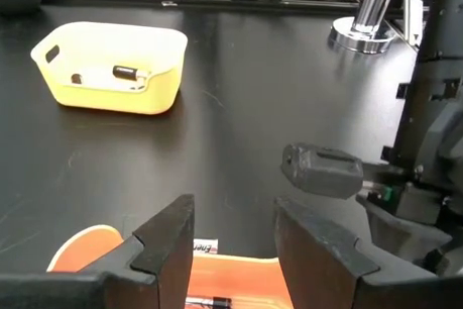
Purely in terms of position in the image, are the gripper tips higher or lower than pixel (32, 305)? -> The gripper tips are higher in the image.
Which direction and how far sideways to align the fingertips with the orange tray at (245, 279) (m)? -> The lateral move that lines the hand up with the orange tray at (245, 279) is 0.016 m to the right.
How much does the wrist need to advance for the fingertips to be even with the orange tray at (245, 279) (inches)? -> The approach depth from the fingertips to the orange tray at (245, 279) is about 2.9 in.
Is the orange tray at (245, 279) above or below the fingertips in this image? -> In the image, the orange tray at (245, 279) is below the fingertips.
